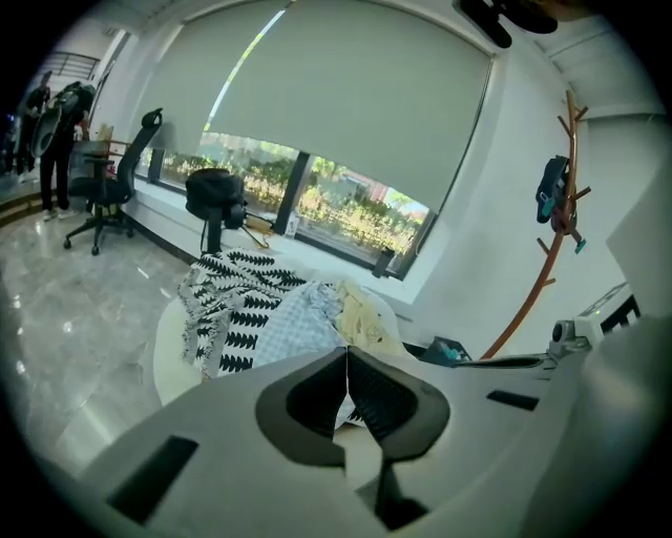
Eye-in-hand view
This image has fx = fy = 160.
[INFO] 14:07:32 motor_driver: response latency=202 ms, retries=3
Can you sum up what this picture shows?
A wide fisheye view past a gripper shows a pile of fabric on a white surface in a bright room, with windows, a black office chair, a coat stand and people in the background.

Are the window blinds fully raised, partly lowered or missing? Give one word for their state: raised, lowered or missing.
Lowered

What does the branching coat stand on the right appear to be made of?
Reddish-brown wood

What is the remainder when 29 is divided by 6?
Five

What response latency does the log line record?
The log line records a response latency of 202 ms.

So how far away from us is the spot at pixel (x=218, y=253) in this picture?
51.8 cm

